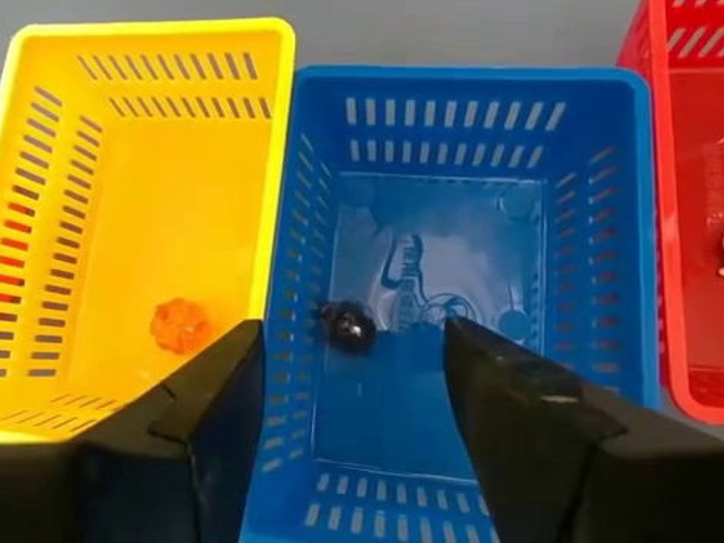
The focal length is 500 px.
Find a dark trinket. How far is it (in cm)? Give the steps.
Position in the image: (352, 323)
Edge pixels: (348, 302), (348, 353)
Size in the image = 353 − 302 = 51 px
Actual size ≈ 2.0 cm
Depth = focal length × actual size / size in the image = 500 × 2.0 / 51 = 19.6 cm
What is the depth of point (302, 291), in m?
0.18
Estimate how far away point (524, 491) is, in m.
0.07
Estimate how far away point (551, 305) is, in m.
0.19
